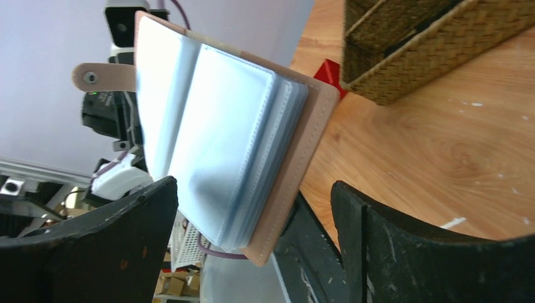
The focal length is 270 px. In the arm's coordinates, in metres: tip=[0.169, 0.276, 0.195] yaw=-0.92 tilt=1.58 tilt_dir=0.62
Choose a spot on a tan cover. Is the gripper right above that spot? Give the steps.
Tan cover: at (284, 183)
Going straight down, the gripper lands at: (470, 240)
Offset right in the picture ~ 0.024 m, ignoring height (the point only appears left of the landing spot because of the viewpoint)
Offset up in the picture ~ -0.013 m, ignoring height (the point only appears above the landing spot because of the viewpoint)
Picture right, in the arm's axes = (cos(yaw), sin(yaw)) = (cos(-0.92), sin(-0.92)) = (0.606, -0.796)
Picture up, in the arm's axes = (-sin(yaw), cos(yaw)) = (0.796, 0.606)
Move = offset right * picture right + offset up * picture up = 0.024 * (0.606, -0.796) + (-0.013) * (0.796, 0.606) = (0.004, -0.027) m
Target = tip + move = (0.169, 0.276) + (0.004, -0.027) = (0.173, 0.249) m
Length of the move = sqrt(0.004**2 + (-0.027)**2) = 0.027 m
Lined up (within 0.02 m)? 0.027 >= 0.02, so no
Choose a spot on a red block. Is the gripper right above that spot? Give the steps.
Red block: at (327, 74)
Going straight down, the gripper lands at: (470, 240)
Offset right in the picture ~ -0.068 m
Offset up in the picture ~ 0.305 m
Picture right, in the arm's axes = (cos(yaw), sin(yaw)) = (cos(-0.92), sin(-0.92)) = (0.606, -0.796)
Picture up, in the arm's axes = (-sin(yaw), cos(yaw)) = (0.796, 0.606)
Move = offset right * picture right + offset up * picture up = -0.068 * (0.606, -0.796) + 0.305 * (0.796, 0.606) = (0.202, 0.239) m
Target = tip + move = (0.169, 0.276) + (0.202, 0.239) = (0.371, 0.515) m
Length of the move = sqrt(0.202**2 + 0.239**2) = 0.313 m
Lined up (within 0.02 m)? 0.313 >= 0.02, so no
